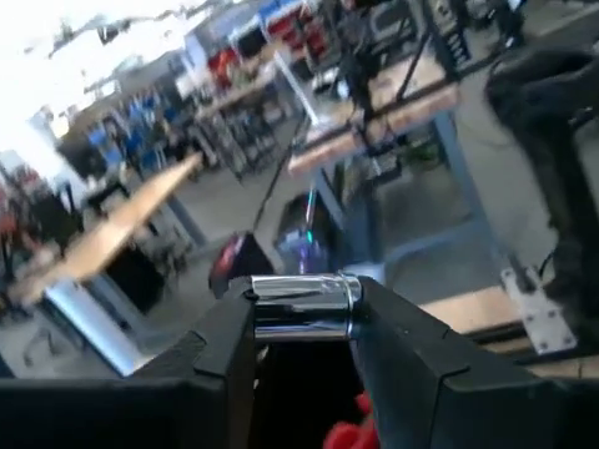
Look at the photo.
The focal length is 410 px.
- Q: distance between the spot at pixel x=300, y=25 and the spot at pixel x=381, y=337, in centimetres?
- 349.2 centimetres
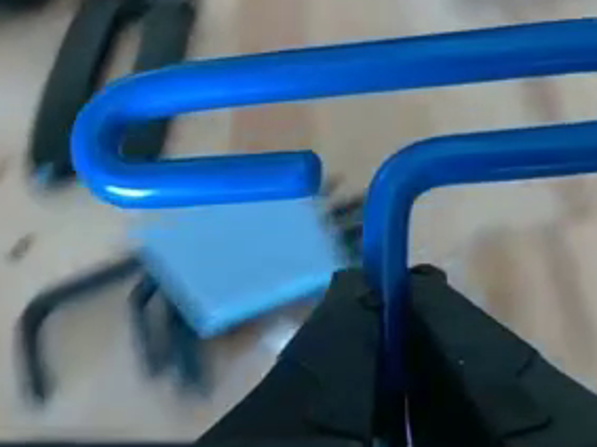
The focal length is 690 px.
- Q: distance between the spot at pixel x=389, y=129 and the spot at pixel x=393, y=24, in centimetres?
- 5.8 centimetres
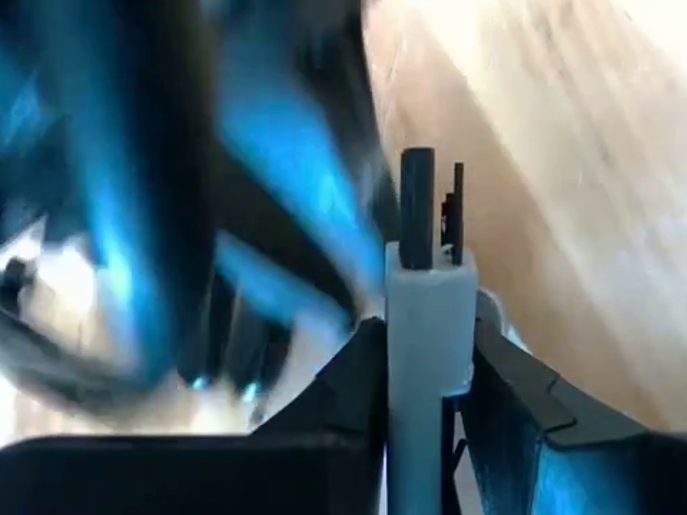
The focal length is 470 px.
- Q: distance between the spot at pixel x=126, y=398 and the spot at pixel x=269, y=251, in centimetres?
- 10.3 centimetres
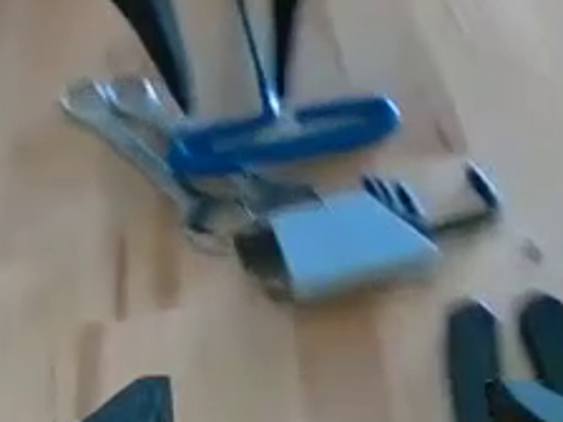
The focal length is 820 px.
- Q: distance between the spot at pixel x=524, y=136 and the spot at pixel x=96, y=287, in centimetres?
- 19.5 centimetres
